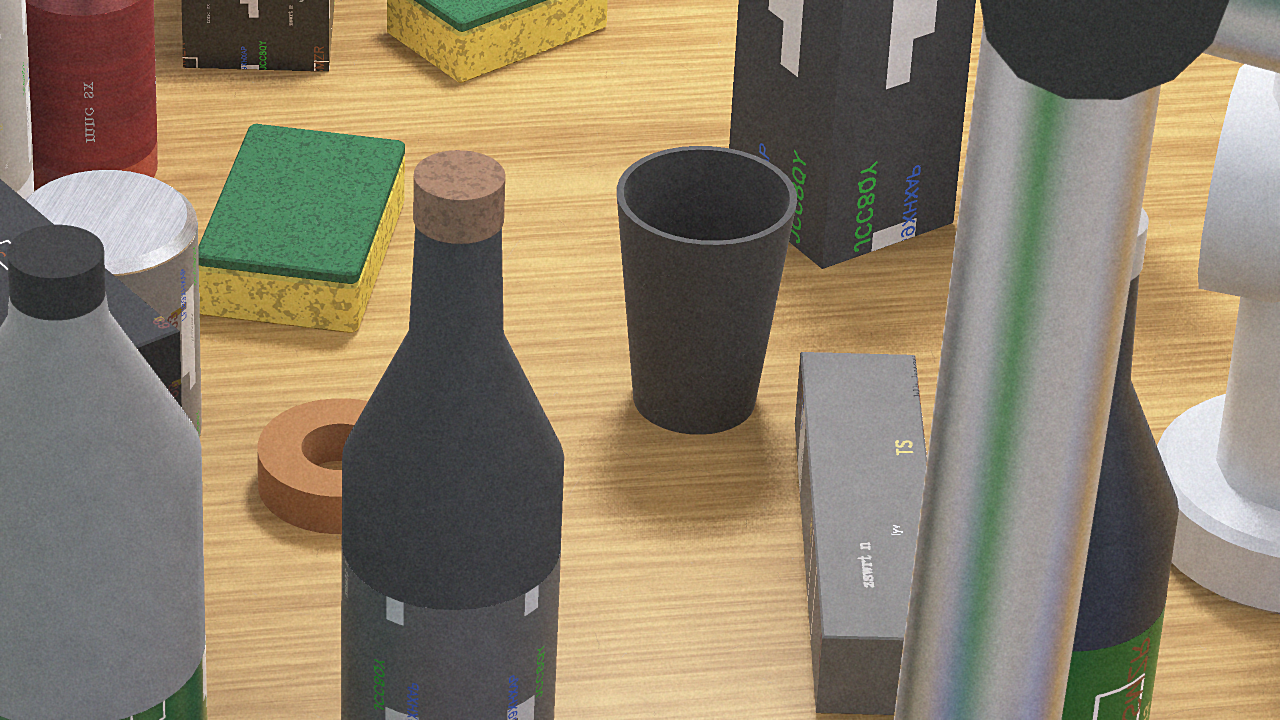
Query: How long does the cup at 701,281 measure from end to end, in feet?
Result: 0.4 feet.
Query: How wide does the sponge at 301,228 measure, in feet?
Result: 0.3 feet.
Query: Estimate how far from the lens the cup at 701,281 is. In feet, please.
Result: 5.7 feet.
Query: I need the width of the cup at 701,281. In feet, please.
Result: 0.2 feet.
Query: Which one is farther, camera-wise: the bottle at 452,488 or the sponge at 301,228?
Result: The sponge.
